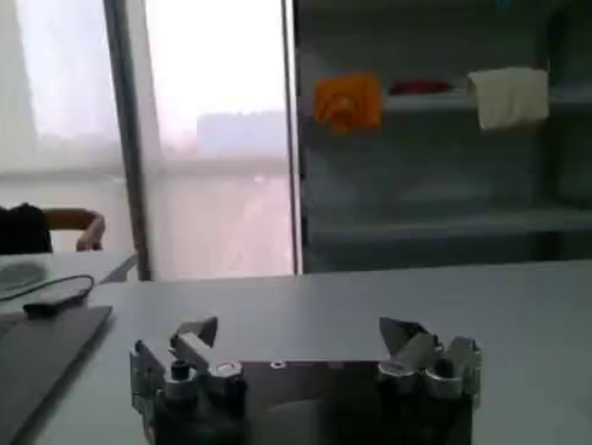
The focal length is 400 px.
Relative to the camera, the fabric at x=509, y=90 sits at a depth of 1.074 m.
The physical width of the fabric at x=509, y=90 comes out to 0.192 m.
